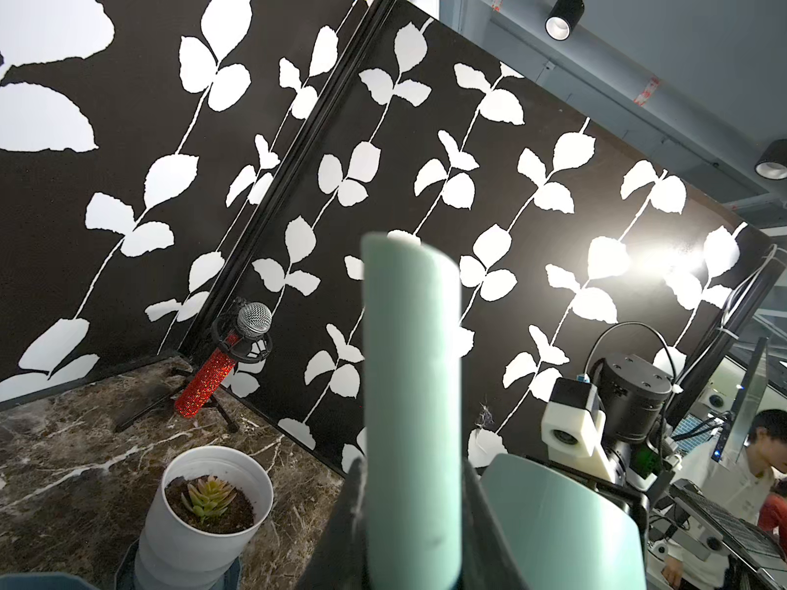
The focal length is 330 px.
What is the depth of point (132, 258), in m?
0.549
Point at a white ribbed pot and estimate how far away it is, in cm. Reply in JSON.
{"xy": [183, 558], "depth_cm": 34.5}
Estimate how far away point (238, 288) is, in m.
0.824
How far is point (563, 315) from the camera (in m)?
0.777
